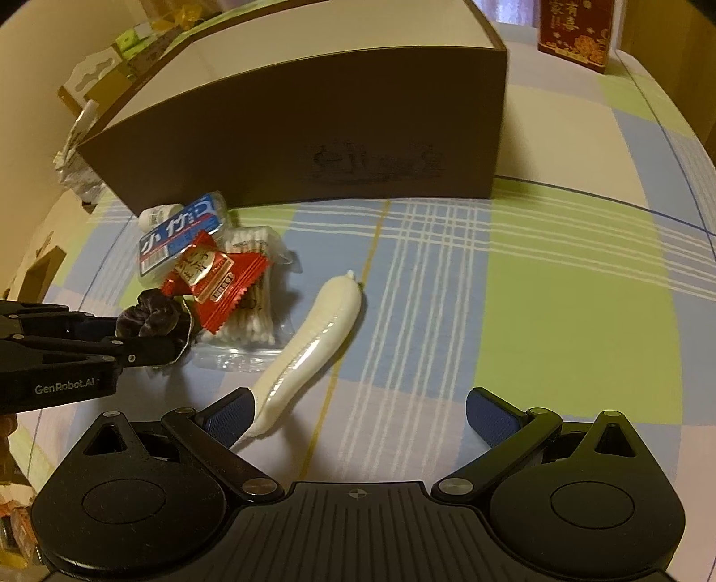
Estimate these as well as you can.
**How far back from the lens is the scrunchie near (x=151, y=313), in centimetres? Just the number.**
18.7

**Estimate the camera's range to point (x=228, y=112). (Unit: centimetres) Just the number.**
17.4

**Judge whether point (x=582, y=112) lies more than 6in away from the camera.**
yes

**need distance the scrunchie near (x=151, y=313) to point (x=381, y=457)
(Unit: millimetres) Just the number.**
164

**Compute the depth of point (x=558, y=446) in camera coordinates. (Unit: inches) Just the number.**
3.1

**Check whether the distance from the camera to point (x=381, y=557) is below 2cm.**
no

